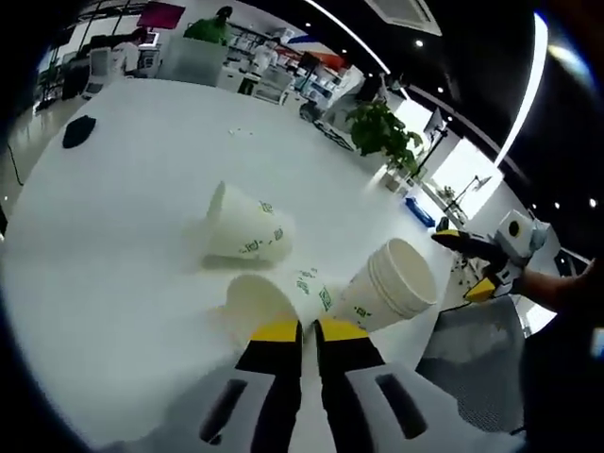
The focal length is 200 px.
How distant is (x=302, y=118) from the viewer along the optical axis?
1.025m

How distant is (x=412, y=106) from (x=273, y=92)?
15.107 ft

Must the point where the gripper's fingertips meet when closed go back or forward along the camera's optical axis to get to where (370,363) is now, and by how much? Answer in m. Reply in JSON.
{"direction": "back", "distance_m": 0.066}

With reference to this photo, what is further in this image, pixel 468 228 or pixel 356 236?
pixel 468 228

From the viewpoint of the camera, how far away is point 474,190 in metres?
2.177

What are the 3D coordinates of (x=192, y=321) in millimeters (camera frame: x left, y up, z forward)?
(96, -80, 133)

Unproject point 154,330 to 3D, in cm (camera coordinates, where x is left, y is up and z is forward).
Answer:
(12.1, -8.3, 10.7)

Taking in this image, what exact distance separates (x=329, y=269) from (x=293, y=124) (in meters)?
0.738

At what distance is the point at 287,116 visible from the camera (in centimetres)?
87.3

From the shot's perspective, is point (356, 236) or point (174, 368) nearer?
point (174, 368)

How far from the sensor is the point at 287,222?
0.660 feet

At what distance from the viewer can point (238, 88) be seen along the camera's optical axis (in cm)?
216.3

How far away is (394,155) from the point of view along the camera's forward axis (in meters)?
0.777

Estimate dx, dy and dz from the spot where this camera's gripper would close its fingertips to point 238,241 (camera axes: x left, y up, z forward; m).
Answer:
(0.055, 0.037, 0.038)

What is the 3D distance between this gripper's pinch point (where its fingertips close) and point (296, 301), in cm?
1.6

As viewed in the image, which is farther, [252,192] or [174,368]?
[252,192]

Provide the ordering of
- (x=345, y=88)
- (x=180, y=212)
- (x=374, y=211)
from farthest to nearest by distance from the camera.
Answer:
1. (x=345, y=88)
2. (x=374, y=211)
3. (x=180, y=212)

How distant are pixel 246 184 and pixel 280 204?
64mm

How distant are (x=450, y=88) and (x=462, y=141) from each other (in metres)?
1.831

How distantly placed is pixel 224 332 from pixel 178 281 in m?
0.062

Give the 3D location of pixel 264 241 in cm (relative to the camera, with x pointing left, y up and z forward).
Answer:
(3.8, -1.4, 17.9)

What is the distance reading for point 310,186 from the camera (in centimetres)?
41.7

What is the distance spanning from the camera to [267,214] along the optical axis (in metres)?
0.183

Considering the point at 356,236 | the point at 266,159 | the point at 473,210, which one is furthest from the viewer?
the point at 473,210

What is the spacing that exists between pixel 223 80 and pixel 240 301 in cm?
290.0

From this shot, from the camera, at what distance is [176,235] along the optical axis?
179 millimetres

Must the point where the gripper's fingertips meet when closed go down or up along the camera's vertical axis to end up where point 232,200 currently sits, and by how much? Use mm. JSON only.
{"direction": "up", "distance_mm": 71}
